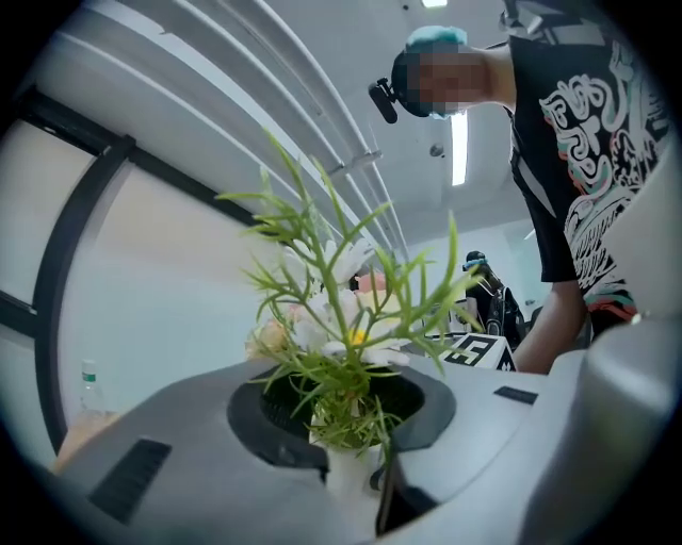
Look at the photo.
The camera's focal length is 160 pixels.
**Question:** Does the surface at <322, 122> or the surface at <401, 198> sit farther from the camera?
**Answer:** surface at <401, 198>

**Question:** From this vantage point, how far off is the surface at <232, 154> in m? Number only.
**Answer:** 0.657

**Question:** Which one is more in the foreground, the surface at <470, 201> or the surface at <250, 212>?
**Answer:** surface at <250, 212>

